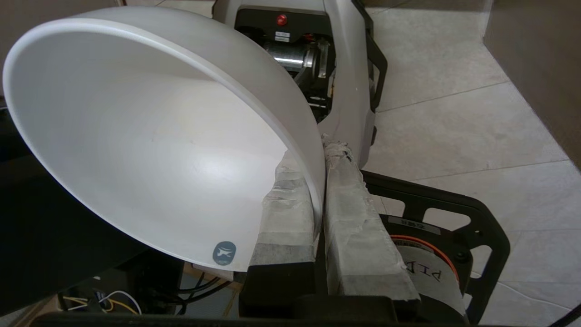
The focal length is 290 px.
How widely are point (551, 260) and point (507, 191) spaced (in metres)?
0.45

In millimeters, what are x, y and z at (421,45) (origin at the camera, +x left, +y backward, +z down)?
(-418, -942, -386)

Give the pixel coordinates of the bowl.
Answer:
(150, 136)

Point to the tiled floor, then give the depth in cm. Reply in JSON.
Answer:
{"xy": [454, 114], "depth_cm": 103.0}

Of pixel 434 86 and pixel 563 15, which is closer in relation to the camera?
pixel 563 15

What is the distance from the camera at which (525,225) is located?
1.20 m

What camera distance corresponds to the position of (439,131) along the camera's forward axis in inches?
42.57

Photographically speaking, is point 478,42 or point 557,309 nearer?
point 478,42

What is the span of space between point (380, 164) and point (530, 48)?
75.9 cm

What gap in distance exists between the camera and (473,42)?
0.89m

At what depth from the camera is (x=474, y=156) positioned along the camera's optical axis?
1092 millimetres

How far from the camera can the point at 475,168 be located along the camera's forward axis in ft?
3.67

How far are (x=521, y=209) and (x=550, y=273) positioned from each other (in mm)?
424

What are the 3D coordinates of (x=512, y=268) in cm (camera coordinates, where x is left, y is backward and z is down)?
(-101.9, -134.1, 48.1)

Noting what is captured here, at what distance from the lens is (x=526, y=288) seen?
54.74 inches

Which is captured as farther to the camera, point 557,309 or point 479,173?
point 557,309

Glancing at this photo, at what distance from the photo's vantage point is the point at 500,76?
0.92m

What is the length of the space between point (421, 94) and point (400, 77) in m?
0.10

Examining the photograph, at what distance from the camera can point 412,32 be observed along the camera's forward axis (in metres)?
0.93
